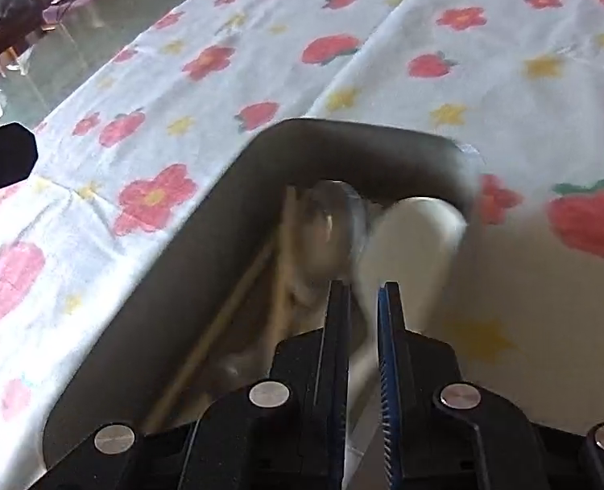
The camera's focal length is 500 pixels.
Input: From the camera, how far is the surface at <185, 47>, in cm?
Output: The surface at <185, 47> has a depth from the camera of 50.3 centimeters.
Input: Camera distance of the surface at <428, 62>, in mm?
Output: The surface at <428, 62> is at a depth of 351 millimeters.
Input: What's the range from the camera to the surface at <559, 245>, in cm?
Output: The surface at <559, 245> is at a depth of 22.1 centimeters.
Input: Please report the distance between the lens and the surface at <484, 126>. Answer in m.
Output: The surface at <484, 126> is at a depth of 0.289 meters.
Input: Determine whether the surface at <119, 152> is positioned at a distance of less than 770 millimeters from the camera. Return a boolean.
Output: True
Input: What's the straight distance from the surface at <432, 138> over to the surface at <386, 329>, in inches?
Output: Going straight from the surface at <432, 138> to the surface at <386, 329> covers 5.3 inches.
